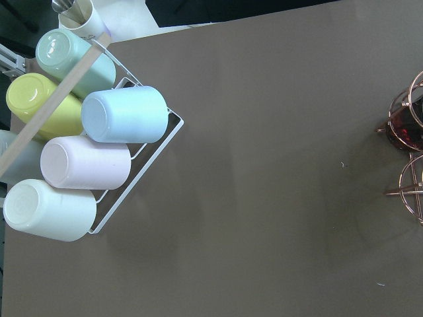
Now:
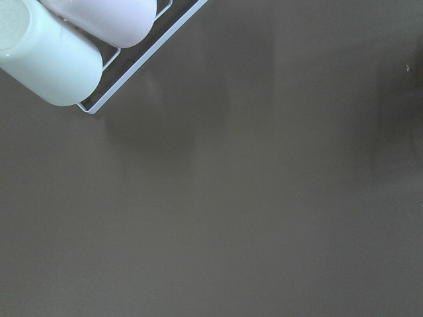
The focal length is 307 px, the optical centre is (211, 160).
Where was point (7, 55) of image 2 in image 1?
[27, 225]
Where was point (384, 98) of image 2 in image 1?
[328, 192]
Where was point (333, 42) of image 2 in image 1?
[278, 152]
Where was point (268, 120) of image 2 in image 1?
[235, 222]
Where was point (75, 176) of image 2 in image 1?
[86, 286]
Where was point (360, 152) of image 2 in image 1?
[315, 240]
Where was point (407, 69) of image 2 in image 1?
[342, 166]
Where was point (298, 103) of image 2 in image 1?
[257, 205]
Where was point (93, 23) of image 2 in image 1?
[84, 185]
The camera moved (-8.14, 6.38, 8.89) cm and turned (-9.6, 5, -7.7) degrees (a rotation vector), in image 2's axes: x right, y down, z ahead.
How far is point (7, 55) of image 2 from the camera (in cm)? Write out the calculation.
Match in image 1: (27, 225)
Lens distortion: small
Corrected for the turn = (27, 225) rotated by (9.6, -5, 7.7) degrees = (-12, 147)
Disparity in y = 147 − 55 = 92 px
Pixels from centre = 147 − 160 = -13 px
Depth = (focal length × move down − pixels from centre × move ahead) / disparity = (307 × 6.38 − (-13) × 8.89) / 92 = (1958.66 − (-115.57)) / 92 = 2074.23 / 92 = 22.5 cm
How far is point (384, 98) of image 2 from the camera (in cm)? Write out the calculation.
Match in image 1: (328, 192)
Lens distortion: small
Corrected for the turn = (328, 192) rotated by (9.6, -5, 7.7) degrees = (296, 153)
Disparity in x = 296 − 384 = -88 px
Pixels from centre = 296 − 211 = 85 px
Depth = (focal length × move right − pixels from centre × move ahead) / disparity = (307 × (-8.14) − 85 × 8.89) / (-88) = (-2498.98 − 755.65) / (-88) = -3254.63 / (-88) = 37.0 cm
